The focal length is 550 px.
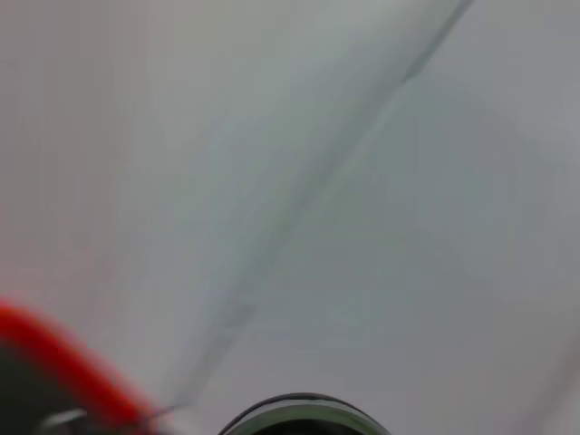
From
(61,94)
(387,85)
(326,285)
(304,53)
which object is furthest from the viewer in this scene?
(326,285)

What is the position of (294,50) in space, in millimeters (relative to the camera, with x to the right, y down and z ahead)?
(10, -153, 496)

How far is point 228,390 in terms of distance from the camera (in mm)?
849

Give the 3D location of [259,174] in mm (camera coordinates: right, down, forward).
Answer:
(-26, -50, 588)

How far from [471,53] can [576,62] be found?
0.14 metres

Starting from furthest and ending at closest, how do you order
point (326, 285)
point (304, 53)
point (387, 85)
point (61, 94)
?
point (326, 285) > point (387, 85) > point (304, 53) > point (61, 94)

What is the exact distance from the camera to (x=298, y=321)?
2.734 ft

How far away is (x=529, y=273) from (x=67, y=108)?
0.65 metres

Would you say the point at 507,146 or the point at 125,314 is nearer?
the point at 125,314

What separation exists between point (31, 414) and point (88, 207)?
153mm

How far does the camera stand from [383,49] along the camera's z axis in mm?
656

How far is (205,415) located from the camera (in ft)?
2.65

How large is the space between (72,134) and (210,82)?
0.12 metres

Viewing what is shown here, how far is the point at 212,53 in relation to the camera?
41.0cm

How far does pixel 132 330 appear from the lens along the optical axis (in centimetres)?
55.5

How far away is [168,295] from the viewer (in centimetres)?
57.7

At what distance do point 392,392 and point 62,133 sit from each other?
2.019ft

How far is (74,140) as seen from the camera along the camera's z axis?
35.5cm

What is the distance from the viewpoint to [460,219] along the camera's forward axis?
2.591 ft

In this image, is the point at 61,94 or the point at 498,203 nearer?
the point at 61,94

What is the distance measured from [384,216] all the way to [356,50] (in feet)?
0.96

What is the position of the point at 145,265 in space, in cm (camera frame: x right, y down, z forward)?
(-12.8, 4.1, 50.9)

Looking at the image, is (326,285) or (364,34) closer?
(364,34)
